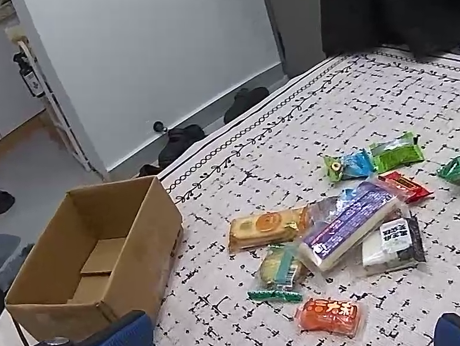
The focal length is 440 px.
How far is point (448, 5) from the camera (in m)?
0.72
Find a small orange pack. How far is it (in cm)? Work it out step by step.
Location: (330, 315)
Edges: (296, 311), (362, 320)
Size in the image = √((362 − 296)² + (320 − 311)²) = 67 px
Actual size ≈ 6.2 cm
Distance = focal length × actual size ÷ size in the image = 440 × 6.2 ÷ 67 = 40.7 cm
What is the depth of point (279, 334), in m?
0.41
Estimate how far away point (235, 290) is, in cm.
46.9
